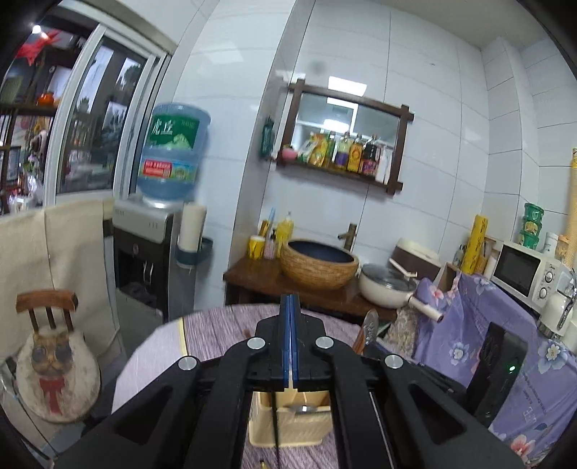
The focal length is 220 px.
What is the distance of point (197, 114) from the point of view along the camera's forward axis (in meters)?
0.675

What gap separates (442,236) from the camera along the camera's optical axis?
1.176 m

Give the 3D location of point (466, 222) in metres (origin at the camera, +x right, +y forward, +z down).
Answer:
(1.191, 1.127, -0.134)

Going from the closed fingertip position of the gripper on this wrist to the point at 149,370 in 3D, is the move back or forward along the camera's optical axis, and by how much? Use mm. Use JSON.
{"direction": "forward", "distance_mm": 205}

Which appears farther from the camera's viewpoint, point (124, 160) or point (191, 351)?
point (124, 160)

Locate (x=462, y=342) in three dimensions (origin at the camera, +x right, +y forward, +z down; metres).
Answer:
(0.886, 0.787, 0.511)

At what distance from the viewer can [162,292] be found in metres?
0.756

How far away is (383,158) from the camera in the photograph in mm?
1067

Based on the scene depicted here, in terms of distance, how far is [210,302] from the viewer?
1.026 m

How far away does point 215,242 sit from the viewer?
953 mm

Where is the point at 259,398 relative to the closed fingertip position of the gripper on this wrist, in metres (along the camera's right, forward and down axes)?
(-0.037, 0.098, 0.163)

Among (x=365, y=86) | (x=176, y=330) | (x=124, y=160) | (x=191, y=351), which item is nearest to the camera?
(x=191, y=351)

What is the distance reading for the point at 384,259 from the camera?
4.119 feet

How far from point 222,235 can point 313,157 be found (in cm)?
62.1

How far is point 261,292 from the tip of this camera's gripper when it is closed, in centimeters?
80.2

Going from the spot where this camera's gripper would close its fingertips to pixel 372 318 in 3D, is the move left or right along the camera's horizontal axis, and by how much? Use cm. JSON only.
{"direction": "right", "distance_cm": 8.7}

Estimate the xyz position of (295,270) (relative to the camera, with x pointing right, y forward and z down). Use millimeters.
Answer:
(28, 928, 116)

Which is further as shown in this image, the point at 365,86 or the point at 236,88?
the point at 365,86

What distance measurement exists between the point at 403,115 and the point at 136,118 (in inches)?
55.23

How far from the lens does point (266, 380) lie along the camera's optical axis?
0.204 feet

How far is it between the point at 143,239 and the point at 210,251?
0.293m

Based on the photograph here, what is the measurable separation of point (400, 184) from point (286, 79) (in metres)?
0.885

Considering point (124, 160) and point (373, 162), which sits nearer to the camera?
point (124, 160)

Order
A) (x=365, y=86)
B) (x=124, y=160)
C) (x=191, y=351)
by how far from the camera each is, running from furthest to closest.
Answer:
(x=365, y=86)
(x=124, y=160)
(x=191, y=351)

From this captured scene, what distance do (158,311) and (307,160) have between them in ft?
3.347

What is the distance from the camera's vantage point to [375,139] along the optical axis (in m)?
1.041

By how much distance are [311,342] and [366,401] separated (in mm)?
35
